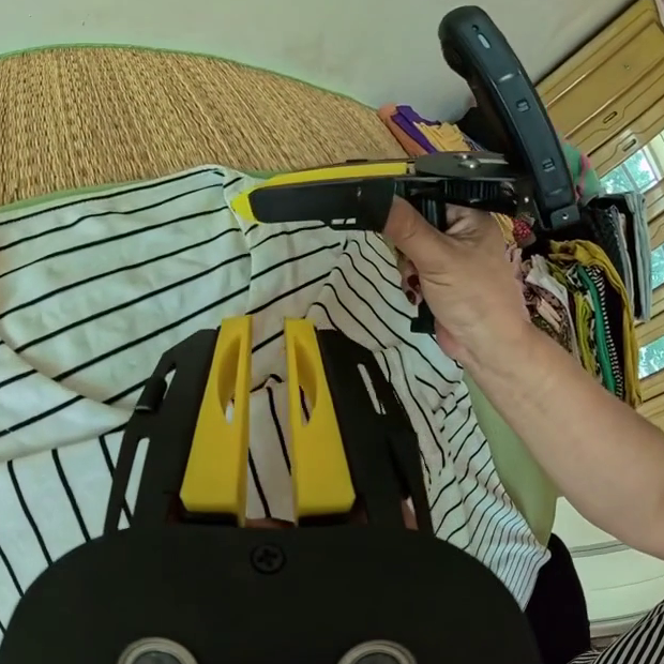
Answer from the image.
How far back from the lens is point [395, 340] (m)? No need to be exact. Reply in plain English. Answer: The range from the camera to point [395, 340] is 0.44 m.
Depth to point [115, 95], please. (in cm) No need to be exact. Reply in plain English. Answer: Point [115, 95] sits 29 cm from the camera.
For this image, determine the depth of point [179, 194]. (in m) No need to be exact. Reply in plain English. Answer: Seen from the camera, point [179, 194] lies at a depth of 0.30 m.
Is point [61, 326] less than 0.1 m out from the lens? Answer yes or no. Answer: no
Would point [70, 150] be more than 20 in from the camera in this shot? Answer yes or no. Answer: no
